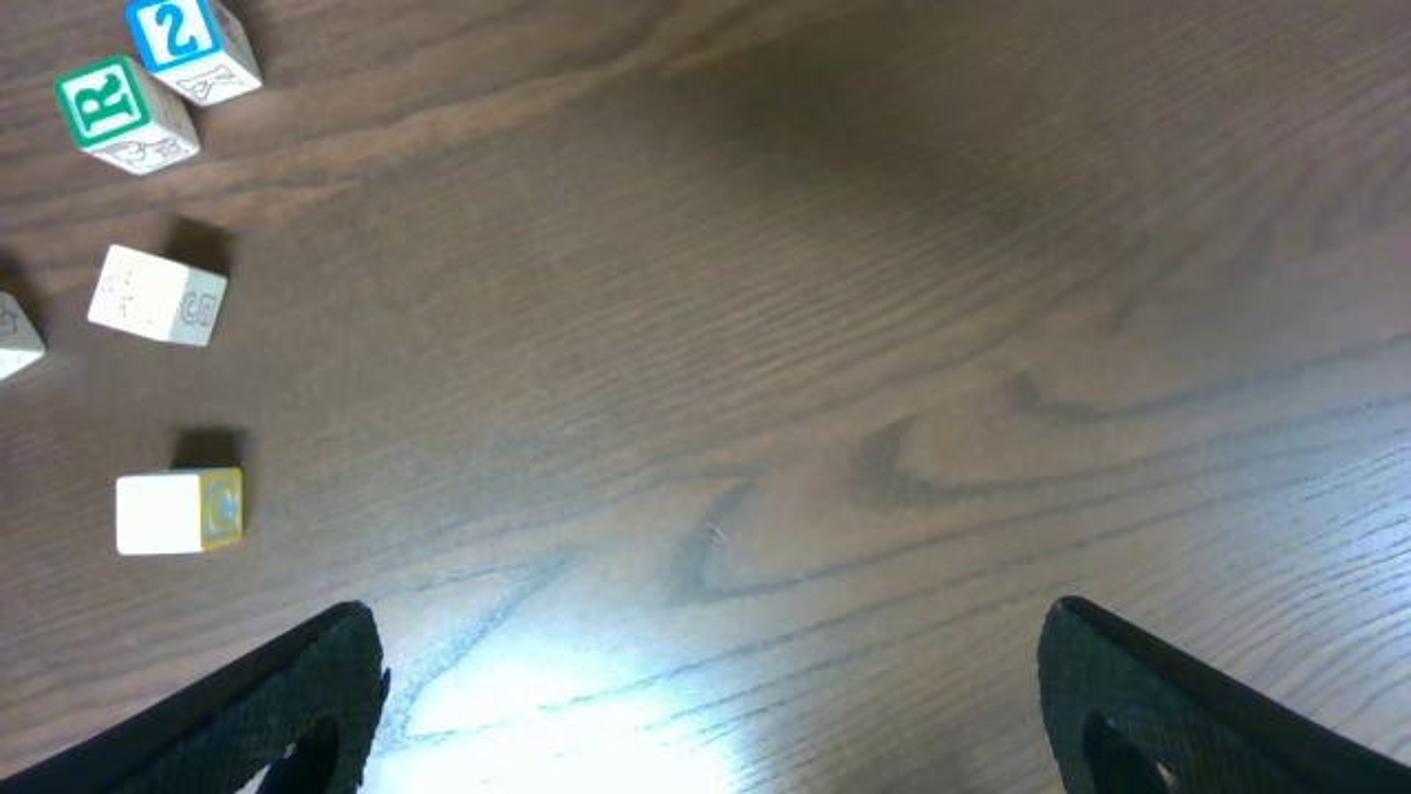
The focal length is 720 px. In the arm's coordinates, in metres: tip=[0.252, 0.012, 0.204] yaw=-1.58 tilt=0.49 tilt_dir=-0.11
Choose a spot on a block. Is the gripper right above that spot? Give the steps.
Block: at (159, 296)
Spot straight below the gripper: (672, 504)
Error right in the image: about -0.199 m
Error up in the image: about 0.080 m
Image right, in the arm's axes = (cos(yaw), sin(yaw)) = (cos(-1.58), sin(-1.58)) = (-0.009, -1.000)
Image up, in the arm's axes = (-sin(yaw), cos(yaw)) = (1.000, -0.009)
Move = error right * image right + error up * image up = -0.199 * (-0.009, -1.000) + 0.080 * (1.000, -0.009) = (0.082, 0.198) m
New position = tip + move = (0.252, 0.012) + (0.082, 0.198) = (0.334, 0.210) m
Distance to move = sqrt(0.082^2 + 0.198^2) = 0.214 m
Lined up (within 0.02 m)? 0.214 >= 0.02, so no
